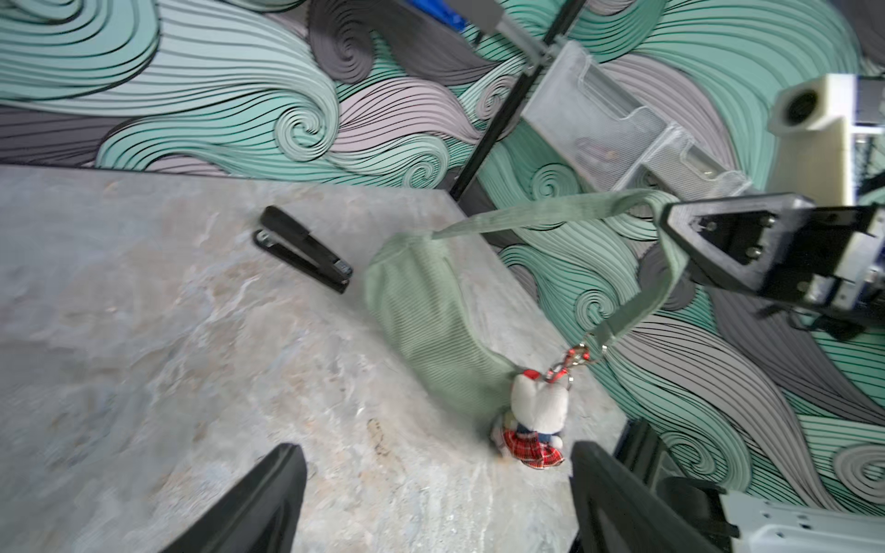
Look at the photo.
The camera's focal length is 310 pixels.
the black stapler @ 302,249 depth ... 46 cm
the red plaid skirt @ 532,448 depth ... 38 cm
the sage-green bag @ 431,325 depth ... 41 cm
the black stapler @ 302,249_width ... 6 cm
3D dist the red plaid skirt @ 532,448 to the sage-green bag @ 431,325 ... 19 cm
